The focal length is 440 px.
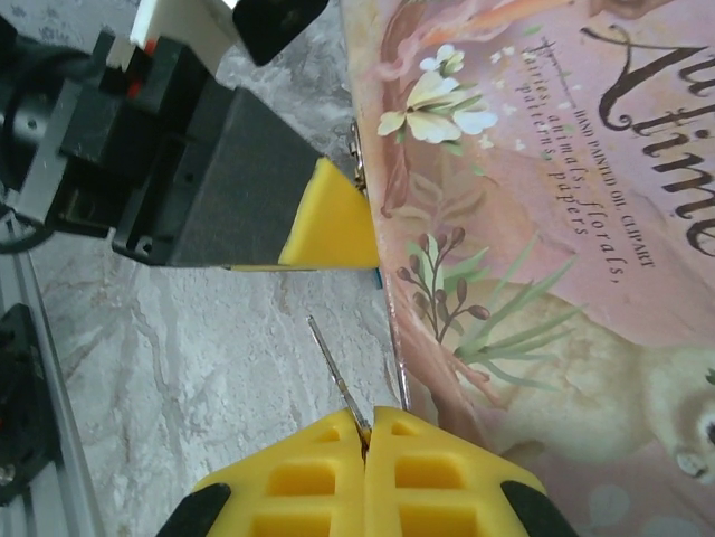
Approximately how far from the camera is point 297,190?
0.131 meters

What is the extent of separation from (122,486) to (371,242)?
240 millimetres

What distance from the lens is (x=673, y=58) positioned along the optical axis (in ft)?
0.357

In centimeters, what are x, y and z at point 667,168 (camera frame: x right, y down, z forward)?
(7.4, -2.4, 10.3)

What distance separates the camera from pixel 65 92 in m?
0.118

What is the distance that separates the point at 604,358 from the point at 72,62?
18.7cm

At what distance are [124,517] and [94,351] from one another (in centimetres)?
14.3

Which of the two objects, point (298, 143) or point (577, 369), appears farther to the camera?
point (298, 143)

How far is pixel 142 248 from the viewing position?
13.7 cm

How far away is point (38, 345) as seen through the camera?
0.388 m

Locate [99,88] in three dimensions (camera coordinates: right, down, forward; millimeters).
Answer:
(-73, -51, 121)

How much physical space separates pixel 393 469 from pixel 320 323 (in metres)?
0.197

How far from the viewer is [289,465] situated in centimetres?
7.2

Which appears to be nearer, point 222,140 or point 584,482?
point 584,482

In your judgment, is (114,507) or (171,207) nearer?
(171,207)

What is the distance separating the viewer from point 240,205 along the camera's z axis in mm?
130

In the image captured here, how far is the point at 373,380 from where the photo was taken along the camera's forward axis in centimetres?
23.0
